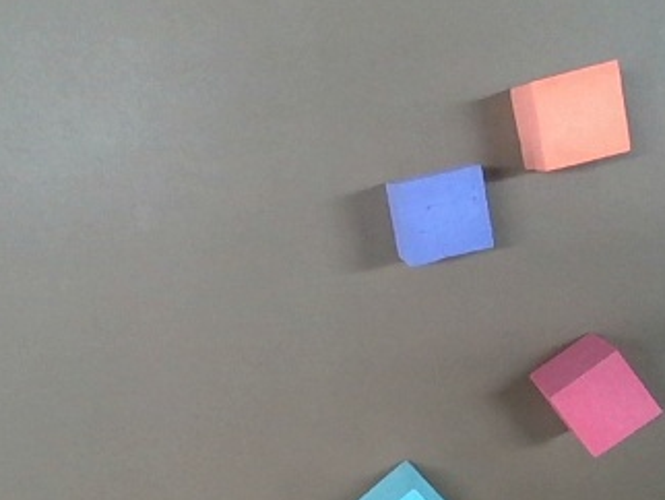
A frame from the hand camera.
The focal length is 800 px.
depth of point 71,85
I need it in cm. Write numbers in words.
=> sixty-one centimetres
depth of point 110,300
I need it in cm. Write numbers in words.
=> sixty-three centimetres
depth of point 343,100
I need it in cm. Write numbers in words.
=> sixty-two centimetres
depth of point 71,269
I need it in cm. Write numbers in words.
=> sixty-three centimetres
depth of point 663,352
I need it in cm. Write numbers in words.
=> sixty-five centimetres
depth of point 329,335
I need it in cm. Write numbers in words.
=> sixty-four centimetres
